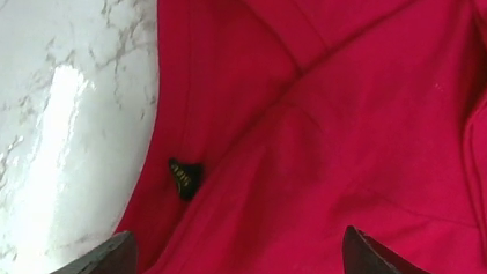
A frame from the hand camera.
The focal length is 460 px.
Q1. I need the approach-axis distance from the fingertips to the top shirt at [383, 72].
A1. 8.9 cm

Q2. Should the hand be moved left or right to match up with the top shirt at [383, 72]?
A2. Right

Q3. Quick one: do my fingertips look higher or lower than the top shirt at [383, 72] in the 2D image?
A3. Lower

